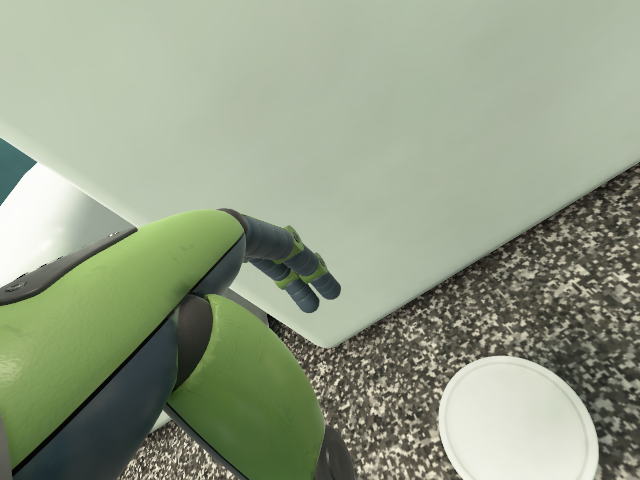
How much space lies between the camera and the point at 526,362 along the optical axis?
0.275m

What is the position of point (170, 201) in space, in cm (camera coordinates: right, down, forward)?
(-11.9, -3.1, 27.8)

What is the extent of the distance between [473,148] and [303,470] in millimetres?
312

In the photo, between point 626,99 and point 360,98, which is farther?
point 626,99

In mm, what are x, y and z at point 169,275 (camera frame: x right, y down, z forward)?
(-33, 8, 77)

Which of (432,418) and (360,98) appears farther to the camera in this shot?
(432,418)

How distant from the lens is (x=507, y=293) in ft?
1.347

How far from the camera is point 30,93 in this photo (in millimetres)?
210

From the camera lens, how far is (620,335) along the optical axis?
0.333 m

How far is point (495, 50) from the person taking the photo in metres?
0.268

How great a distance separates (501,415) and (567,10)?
31.1cm

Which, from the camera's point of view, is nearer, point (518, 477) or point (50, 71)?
point (50, 71)

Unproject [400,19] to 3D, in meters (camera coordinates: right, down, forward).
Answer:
(0.055, -0.150, 0.237)

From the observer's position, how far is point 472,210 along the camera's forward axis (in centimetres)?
37.5

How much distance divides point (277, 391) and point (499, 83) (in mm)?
307

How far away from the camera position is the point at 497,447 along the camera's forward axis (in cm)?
25.7

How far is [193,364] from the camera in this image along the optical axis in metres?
0.074

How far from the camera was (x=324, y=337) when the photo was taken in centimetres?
45.6

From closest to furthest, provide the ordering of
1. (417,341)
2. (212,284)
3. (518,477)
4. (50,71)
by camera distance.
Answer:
(212,284)
(50,71)
(518,477)
(417,341)

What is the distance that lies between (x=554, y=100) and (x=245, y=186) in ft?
0.933

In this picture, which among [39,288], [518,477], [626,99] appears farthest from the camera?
[626,99]

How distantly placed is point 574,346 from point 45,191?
63.0 cm

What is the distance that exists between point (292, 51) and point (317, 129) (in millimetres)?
58
